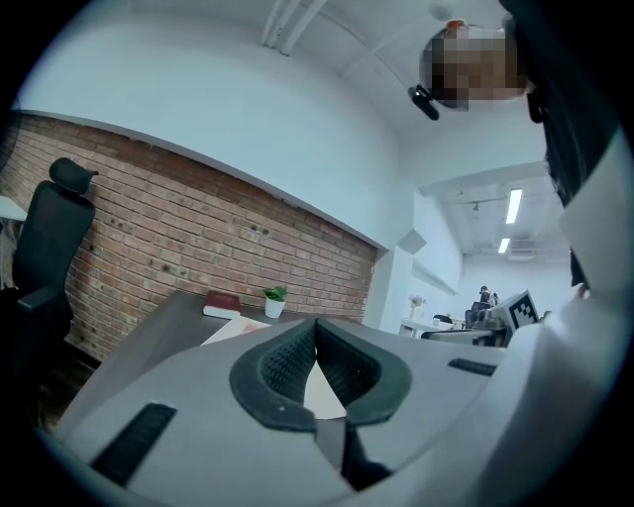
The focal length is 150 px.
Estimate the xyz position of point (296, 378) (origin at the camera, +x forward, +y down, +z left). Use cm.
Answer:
(7.2, 7.7, 1.1)

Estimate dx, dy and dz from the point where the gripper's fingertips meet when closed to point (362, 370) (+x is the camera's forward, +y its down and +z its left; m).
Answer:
(-0.052, 0.004, -0.014)

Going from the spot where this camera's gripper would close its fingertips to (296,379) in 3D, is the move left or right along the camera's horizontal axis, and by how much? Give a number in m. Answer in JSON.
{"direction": "left", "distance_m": 0.019}

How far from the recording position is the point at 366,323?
1268mm

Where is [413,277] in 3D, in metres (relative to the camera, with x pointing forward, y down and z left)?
(1.969, 0.415, -1.454)

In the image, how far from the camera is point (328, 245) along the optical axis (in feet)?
3.636

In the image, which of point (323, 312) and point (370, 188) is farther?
point (370, 188)

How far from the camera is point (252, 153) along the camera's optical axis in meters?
0.680

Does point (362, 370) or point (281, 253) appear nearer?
point (362, 370)

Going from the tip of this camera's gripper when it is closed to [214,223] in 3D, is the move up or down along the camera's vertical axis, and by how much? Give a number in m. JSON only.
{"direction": "up", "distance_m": 0.196}

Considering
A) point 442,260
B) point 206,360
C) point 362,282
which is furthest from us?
point 442,260

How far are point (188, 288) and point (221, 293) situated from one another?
179 mm

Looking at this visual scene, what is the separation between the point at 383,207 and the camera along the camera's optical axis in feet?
4.198

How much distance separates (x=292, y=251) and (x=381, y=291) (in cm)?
88.8

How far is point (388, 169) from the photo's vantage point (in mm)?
1368

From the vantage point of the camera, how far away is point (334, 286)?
1.133 meters

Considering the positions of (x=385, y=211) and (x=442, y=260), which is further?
(x=442, y=260)

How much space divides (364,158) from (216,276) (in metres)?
1.413

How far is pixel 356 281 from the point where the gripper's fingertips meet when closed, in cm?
122.9

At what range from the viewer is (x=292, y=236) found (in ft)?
3.128

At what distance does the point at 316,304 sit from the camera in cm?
104.5

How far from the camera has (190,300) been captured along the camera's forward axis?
55.6 centimetres

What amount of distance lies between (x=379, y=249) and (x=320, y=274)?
67.1cm

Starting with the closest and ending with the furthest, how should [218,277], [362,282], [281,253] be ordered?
1. [218,277]
2. [281,253]
3. [362,282]

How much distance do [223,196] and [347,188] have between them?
0.818 metres

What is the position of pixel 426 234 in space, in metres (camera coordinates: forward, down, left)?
(1.333, -0.163, -1.144)

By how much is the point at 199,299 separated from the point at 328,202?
3.018ft
